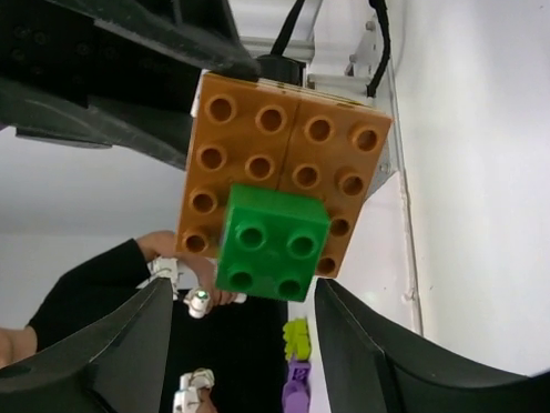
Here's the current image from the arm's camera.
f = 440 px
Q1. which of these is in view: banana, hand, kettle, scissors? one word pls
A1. hand

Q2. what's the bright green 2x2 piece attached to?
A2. orange-brown studded base

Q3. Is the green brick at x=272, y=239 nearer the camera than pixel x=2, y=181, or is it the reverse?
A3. The green brick at x=272, y=239

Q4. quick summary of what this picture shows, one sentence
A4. A green toy brick on an orange-brown studded base between black gripper fingers, with someone in black clothing, lime-green and purple pieces, and white surfaces behind.

